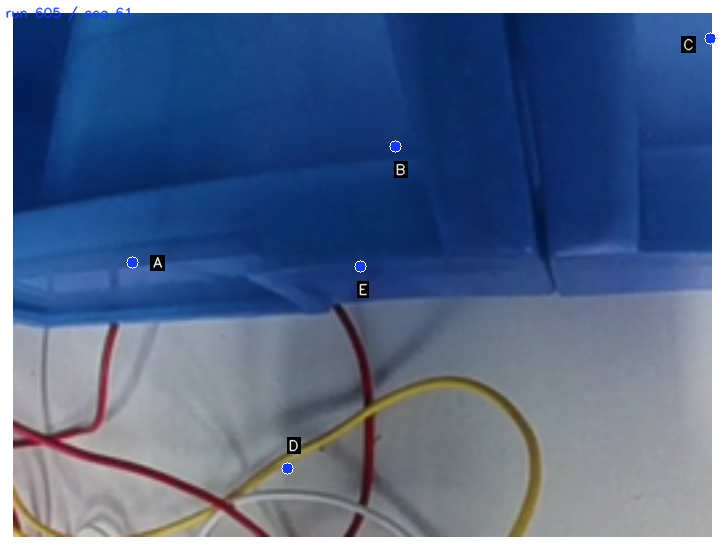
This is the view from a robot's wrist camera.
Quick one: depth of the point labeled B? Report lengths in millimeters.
about 153 mm
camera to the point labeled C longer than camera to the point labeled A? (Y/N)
Y
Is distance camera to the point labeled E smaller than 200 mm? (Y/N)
Y
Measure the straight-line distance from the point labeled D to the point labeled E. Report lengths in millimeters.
about 71 mm
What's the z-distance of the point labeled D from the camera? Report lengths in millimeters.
about 150 mm
